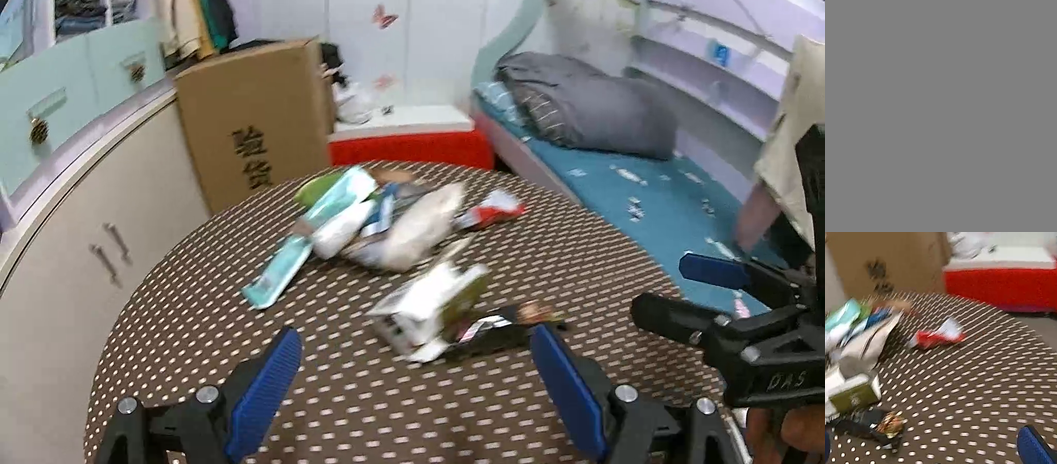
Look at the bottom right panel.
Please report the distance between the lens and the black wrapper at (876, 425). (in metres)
The depth is 0.199 m.
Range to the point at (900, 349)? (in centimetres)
Around 30.5 cm.
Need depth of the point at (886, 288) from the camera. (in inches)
Roughly 42.8 in from the viewpoint.
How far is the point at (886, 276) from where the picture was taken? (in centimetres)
Depth: 104.5 cm.
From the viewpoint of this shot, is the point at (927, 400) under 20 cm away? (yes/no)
No
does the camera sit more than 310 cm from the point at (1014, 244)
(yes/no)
No
